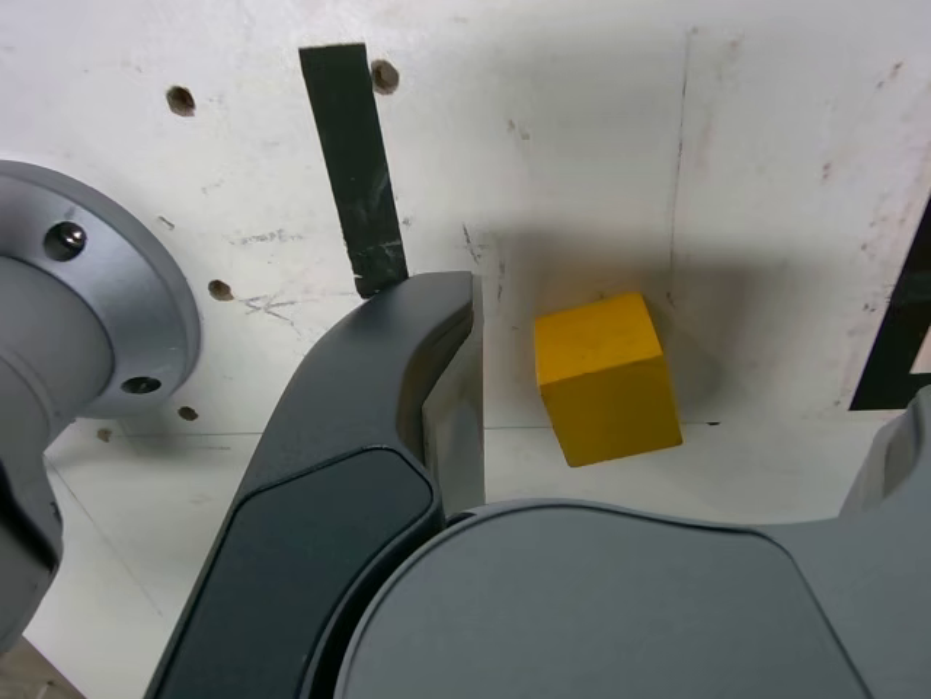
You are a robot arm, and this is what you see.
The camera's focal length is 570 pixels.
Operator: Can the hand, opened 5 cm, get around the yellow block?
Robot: yes
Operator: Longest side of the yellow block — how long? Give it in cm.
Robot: about 5.3 cm
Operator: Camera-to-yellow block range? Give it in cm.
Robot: about 17.1 cm
